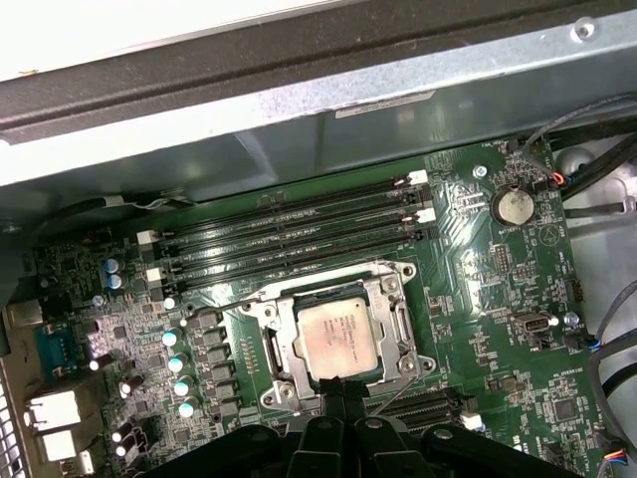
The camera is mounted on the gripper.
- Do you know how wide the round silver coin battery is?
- 2.4 centimetres
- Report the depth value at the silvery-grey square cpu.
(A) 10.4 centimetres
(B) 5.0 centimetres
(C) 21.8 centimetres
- C
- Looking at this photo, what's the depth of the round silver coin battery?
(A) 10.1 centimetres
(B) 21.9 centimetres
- B
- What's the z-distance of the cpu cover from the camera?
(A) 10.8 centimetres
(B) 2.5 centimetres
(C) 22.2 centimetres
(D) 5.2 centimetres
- C
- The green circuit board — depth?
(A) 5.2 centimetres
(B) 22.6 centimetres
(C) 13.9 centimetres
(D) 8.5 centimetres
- B
